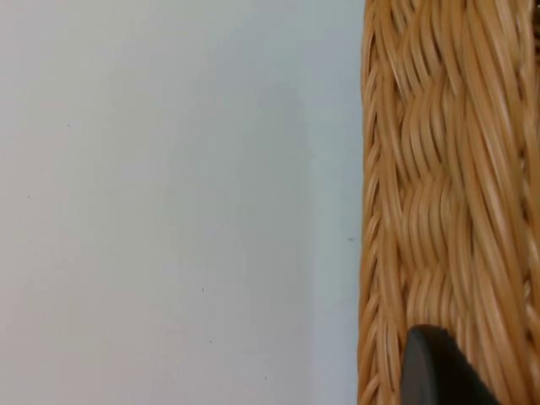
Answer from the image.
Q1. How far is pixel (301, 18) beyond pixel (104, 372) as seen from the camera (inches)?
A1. 5.6 inches

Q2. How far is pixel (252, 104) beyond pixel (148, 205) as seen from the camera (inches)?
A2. 2.3 inches

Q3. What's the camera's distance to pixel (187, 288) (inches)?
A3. 12.1 inches

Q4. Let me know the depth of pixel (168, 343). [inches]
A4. 11.6 inches

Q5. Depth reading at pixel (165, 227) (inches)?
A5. 12.2 inches

